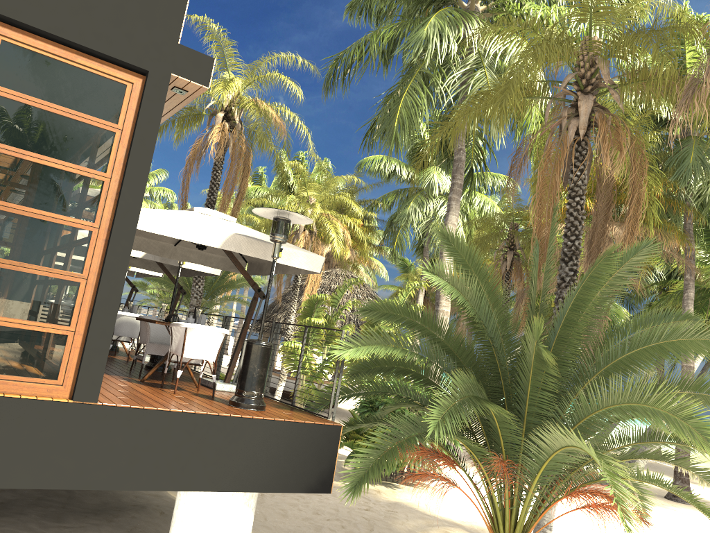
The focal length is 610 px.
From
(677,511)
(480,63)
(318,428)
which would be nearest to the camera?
(318,428)

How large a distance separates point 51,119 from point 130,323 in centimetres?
518

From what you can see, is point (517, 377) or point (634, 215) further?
point (634, 215)

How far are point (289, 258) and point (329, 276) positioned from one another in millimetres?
19826

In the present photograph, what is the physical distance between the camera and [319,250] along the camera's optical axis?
24.2m

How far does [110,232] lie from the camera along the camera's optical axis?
5.34 metres

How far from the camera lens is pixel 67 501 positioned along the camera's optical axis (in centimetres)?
801

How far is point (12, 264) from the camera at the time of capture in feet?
16.2

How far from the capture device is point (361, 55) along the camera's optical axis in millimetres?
17127

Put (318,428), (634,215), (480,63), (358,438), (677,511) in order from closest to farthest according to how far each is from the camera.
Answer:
1. (318,428)
2. (634,215)
3. (358,438)
4. (480,63)
5. (677,511)

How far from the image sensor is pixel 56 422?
16.5 ft

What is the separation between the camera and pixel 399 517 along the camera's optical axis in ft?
33.0

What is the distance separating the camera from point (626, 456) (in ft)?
24.2

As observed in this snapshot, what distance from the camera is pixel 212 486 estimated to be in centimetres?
572

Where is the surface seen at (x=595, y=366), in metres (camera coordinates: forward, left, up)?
(7.68, -3.00, -1.39)

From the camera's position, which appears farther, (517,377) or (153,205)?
(153,205)

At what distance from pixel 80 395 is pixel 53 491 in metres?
4.30

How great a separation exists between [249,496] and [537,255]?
193 inches

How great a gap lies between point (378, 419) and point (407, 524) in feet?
9.09

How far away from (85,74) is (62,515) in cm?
516

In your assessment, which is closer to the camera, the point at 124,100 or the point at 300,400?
the point at 124,100

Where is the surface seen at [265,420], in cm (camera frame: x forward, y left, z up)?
(604, 88, -162)

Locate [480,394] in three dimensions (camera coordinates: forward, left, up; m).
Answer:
(6.35, -1.30, -1.44)
